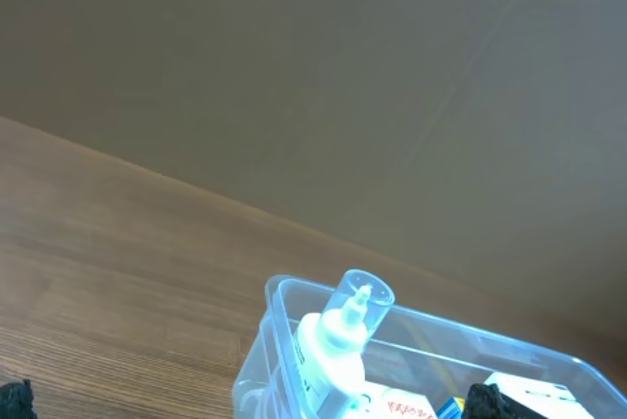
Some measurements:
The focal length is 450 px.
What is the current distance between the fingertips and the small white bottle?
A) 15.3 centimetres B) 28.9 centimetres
A
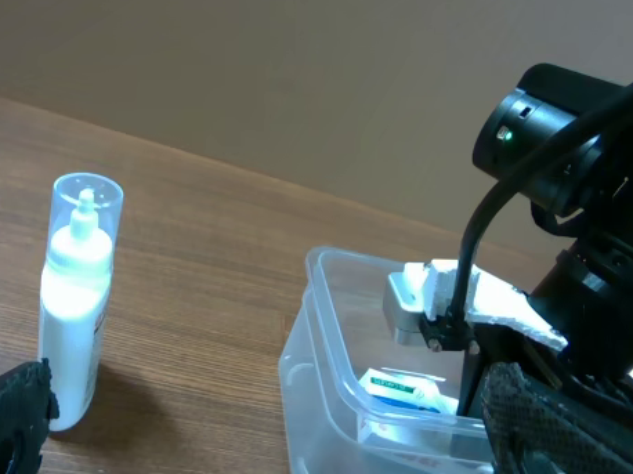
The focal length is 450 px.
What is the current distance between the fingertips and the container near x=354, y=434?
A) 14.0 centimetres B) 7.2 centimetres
A
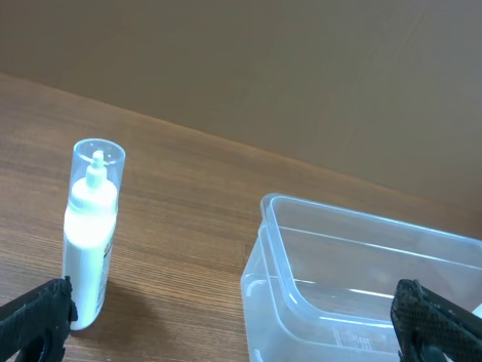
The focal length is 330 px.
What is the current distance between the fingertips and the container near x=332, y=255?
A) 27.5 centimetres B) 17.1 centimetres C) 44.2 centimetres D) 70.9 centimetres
A
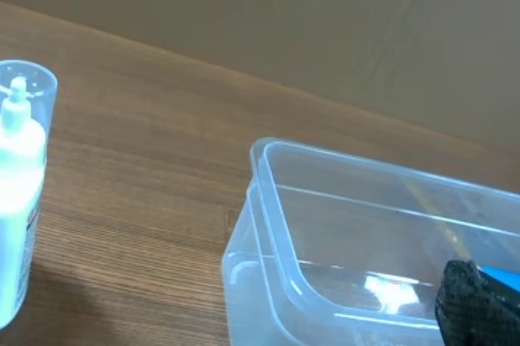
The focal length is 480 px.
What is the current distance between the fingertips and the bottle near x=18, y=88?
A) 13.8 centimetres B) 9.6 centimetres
A
